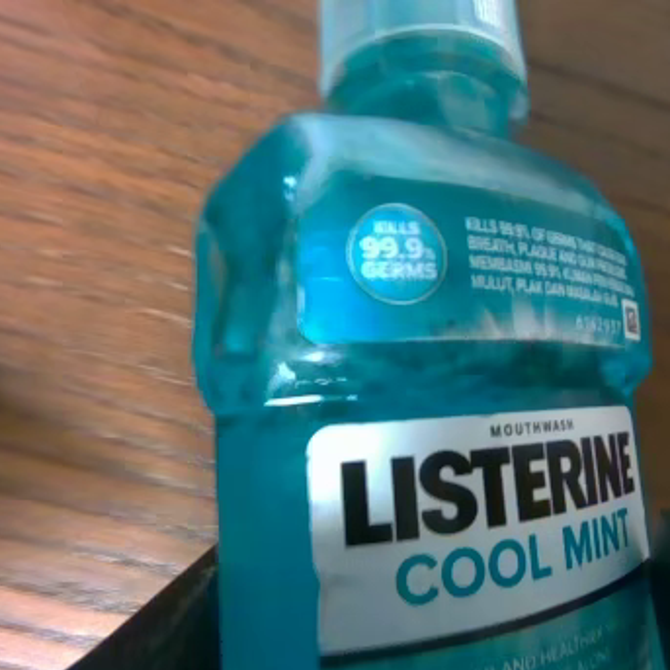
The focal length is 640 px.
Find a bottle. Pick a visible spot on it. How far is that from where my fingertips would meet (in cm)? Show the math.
Where the fingertips would meet: at (430, 581), depth ≈ 9.5 cm
Bottle: at (422, 342), depth ≈ 6.7 cm
Forward = object depth - fingertip depth = 6.7 - 9.5 = -2.8 cm
Right of the fingertips ≈ -0.1 cm
Down from the fingertips ≈ -3.5 cm
Total distance = sqrt(forward^2 + right^2 + down^2) = sqrt((-2.8)^2 + (-0.1)^2 + (-3.5)^2) = 4.5 cm
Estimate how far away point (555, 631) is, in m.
0.069
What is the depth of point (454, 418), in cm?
6.9
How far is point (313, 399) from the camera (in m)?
0.066
